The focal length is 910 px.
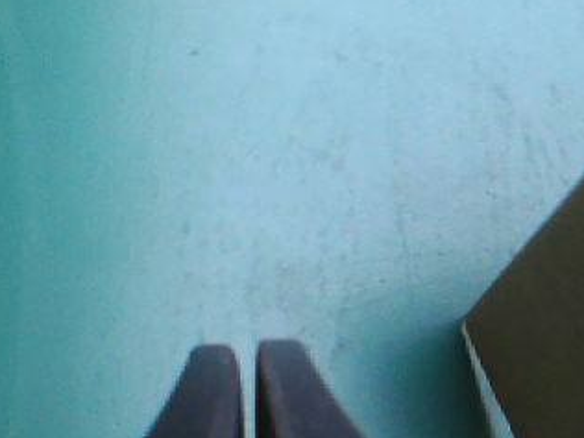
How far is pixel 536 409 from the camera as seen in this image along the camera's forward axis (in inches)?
13.41

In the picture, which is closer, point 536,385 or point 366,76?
point 536,385

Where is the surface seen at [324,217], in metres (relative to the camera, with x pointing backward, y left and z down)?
(-0.389, -0.014, -0.001)

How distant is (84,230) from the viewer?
36.6 centimetres

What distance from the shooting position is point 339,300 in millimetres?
379

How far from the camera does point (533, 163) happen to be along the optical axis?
1.374ft

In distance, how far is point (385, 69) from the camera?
419 millimetres

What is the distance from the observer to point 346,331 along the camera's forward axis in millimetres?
376

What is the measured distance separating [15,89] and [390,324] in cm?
18.6

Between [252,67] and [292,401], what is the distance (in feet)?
1.048

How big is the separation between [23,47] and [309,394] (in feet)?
1.061

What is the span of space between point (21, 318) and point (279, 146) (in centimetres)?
13.0

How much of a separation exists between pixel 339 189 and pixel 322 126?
3.0 centimetres

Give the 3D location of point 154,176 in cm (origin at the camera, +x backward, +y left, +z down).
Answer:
(-38.0, 5.8, -1.8)

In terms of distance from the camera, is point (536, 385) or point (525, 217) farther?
point (525, 217)

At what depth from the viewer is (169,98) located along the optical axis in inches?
15.47

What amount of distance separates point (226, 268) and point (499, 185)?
13.0 centimetres

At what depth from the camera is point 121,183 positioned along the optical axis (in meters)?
0.376

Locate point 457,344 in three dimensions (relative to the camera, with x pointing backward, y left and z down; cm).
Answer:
(-38.4, -6.7, 5.1)

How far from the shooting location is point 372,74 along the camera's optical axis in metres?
0.417
